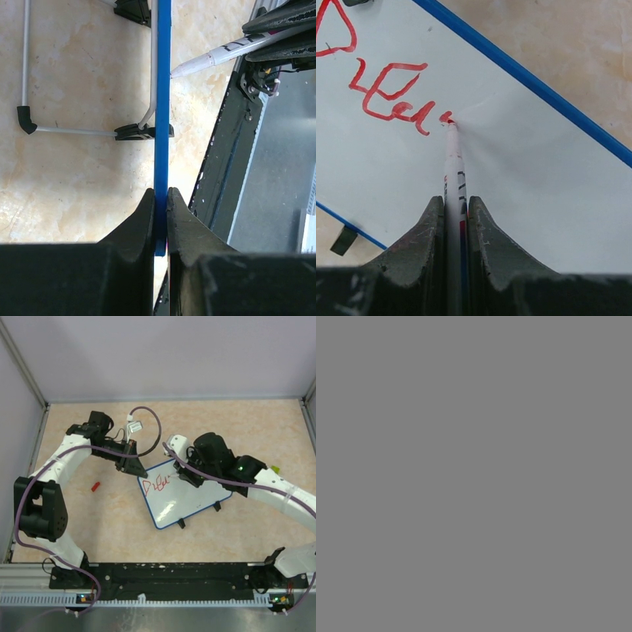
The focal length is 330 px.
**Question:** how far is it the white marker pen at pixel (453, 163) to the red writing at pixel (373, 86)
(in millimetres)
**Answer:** 71 mm

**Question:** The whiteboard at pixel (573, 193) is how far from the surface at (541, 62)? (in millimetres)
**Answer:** 192 mm

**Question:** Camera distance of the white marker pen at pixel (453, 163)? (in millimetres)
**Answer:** 161 mm

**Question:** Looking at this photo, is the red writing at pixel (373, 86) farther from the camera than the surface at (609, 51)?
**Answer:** no

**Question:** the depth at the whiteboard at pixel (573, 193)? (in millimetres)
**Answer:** 200 mm

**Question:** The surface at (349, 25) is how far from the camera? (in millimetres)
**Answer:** 170 mm

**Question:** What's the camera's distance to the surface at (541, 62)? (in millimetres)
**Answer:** 349 mm

